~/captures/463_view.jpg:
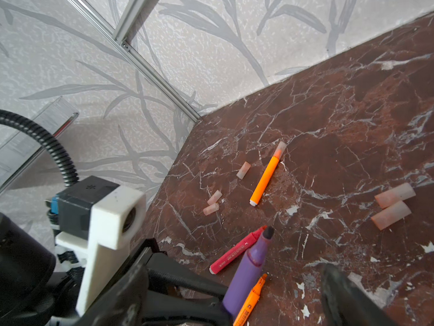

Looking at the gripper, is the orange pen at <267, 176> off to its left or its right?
Right.
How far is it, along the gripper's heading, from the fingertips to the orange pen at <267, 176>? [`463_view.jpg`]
26.4 centimeters.
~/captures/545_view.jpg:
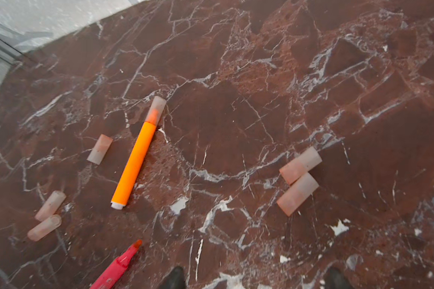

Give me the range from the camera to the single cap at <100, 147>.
33.4 centimeters.
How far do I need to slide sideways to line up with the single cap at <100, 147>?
Left 19.5 centimeters.
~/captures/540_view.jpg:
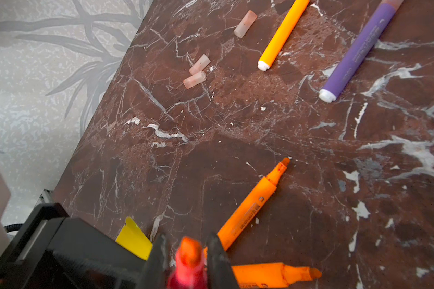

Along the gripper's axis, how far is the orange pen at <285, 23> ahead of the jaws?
23.8 centimeters.
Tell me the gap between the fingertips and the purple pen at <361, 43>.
22.9 centimeters.
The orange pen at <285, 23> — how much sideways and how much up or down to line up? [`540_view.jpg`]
Right 12.9 centimeters, up 5.0 centimeters.
